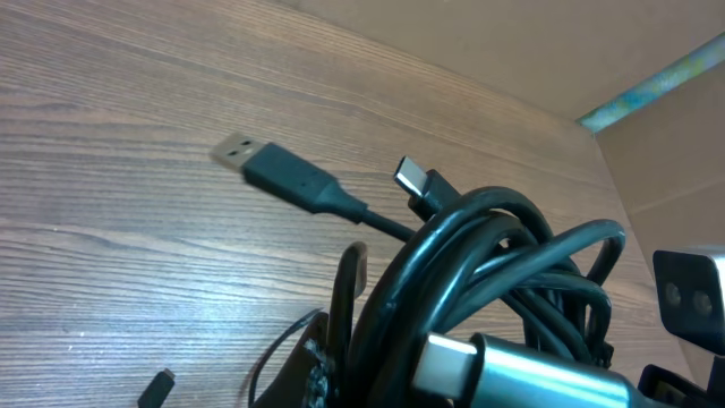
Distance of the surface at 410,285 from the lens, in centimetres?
8.5 cm.
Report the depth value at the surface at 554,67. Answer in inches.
27.1 in.
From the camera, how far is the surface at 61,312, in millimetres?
277 mm.
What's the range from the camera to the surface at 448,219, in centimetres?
9.2 cm.
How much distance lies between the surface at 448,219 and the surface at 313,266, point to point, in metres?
0.314 m.
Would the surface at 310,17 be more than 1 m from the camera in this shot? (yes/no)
No.
